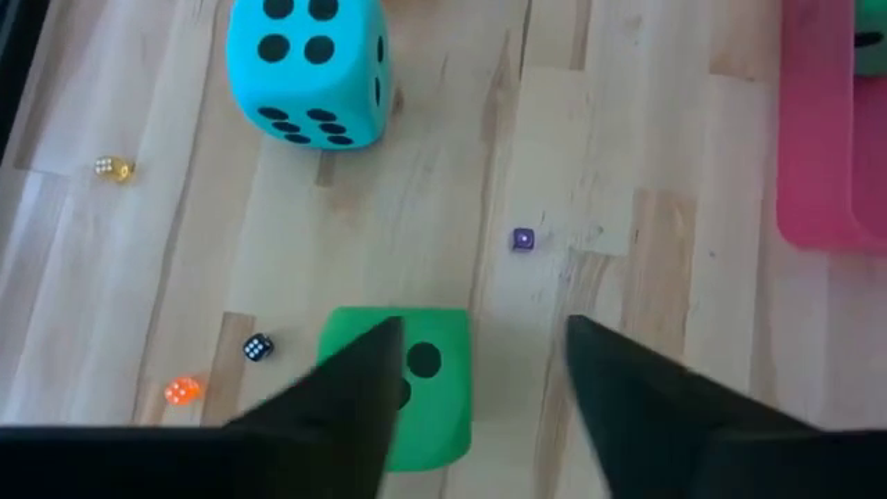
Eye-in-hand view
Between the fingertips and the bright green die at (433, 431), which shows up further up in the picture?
the fingertips
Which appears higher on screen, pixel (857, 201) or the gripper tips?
pixel (857, 201)
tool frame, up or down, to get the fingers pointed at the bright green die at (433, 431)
down
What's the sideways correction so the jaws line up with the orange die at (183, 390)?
18.0 cm left
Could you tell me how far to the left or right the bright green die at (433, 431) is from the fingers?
1.7 cm left
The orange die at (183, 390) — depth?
28.6 cm
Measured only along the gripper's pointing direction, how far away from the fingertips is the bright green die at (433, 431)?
7.4 cm
